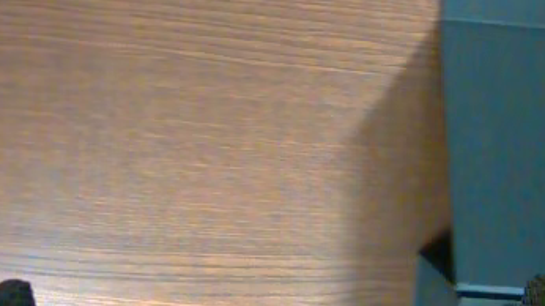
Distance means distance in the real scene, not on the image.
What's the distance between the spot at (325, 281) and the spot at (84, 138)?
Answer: 20.5 centimeters
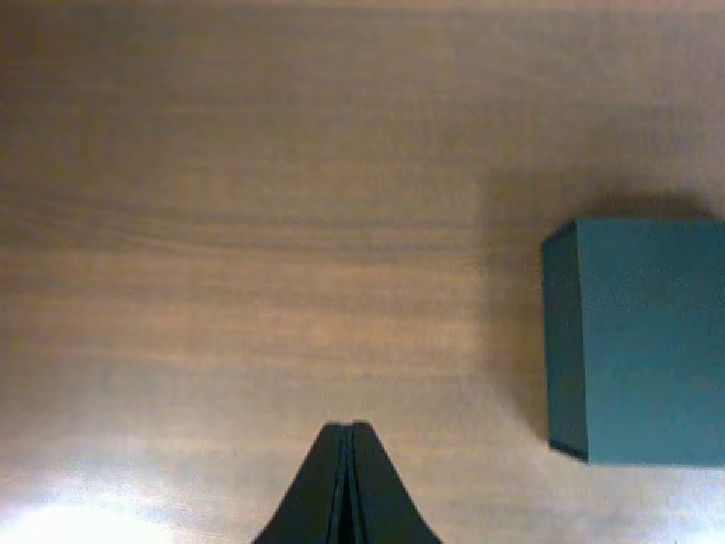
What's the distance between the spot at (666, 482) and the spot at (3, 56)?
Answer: 77.4 centimeters
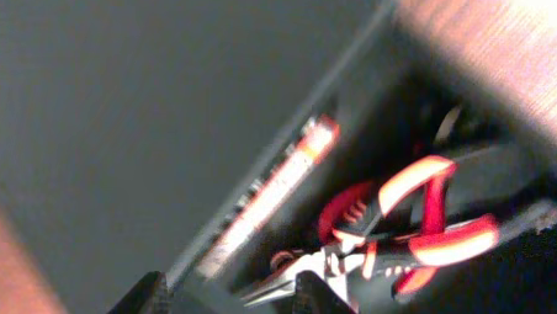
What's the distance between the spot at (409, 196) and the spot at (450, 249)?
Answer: 4.2 centimeters
